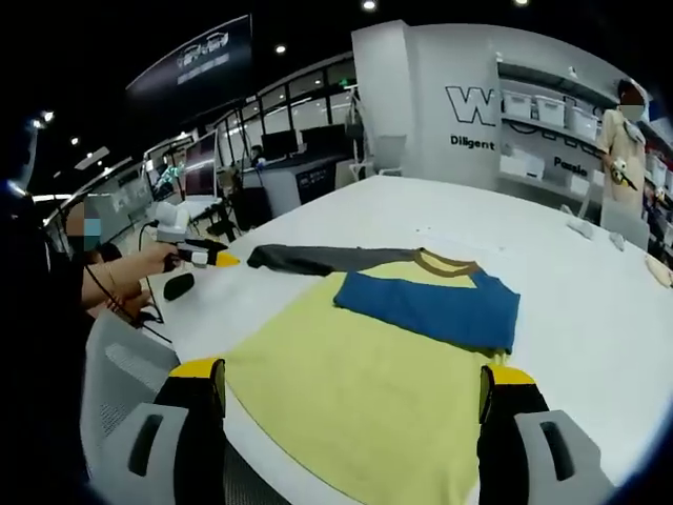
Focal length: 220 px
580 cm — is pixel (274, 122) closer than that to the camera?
yep

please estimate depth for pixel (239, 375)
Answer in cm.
25.7

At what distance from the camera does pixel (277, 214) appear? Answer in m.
2.475

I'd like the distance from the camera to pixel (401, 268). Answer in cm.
42.2

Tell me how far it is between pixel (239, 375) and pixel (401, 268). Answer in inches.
13.3

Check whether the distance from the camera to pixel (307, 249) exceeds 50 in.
nope

